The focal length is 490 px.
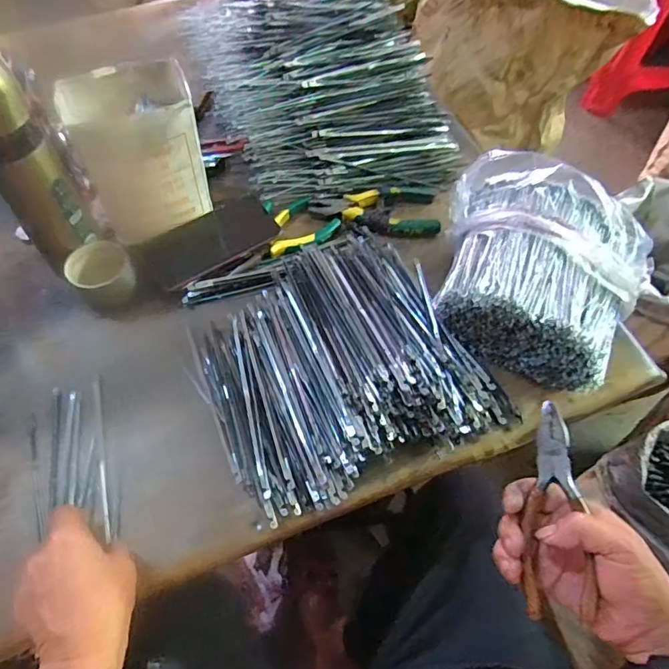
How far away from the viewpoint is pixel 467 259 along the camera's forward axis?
19.75 inches

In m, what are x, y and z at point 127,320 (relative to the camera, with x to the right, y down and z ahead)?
(-0.224, -0.014, 0.523)

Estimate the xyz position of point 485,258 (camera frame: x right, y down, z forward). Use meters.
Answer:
(0.146, -0.073, 0.491)

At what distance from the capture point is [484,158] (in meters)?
0.56

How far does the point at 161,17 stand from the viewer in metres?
0.80

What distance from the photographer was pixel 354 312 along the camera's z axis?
1.544 feet

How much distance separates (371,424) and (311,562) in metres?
0.72

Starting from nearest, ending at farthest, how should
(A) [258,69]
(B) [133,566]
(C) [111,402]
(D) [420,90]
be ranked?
(B) [133,566]
(C) [111,402]
(A) [258,69]
(D) [420,90]

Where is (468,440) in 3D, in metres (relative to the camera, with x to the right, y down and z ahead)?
(0.130, 0.104, 0.480)

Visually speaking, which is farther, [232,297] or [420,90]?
[420,90]

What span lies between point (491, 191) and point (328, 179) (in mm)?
191

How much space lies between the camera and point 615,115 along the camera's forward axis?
1.76 meters

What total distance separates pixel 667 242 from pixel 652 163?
761 millimetres

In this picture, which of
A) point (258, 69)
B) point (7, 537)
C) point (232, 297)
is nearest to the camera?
point (7, 537)

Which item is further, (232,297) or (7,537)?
(232,297)

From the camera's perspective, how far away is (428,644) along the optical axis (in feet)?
1.69

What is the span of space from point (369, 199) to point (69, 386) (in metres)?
0.40

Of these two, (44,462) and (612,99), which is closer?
(44,462)

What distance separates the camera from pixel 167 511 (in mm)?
425

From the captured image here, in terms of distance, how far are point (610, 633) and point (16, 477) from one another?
49.8cm

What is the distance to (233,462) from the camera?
44.0 centimetres

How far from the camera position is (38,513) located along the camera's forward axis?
0.41 m

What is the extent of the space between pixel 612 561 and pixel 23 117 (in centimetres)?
55.8
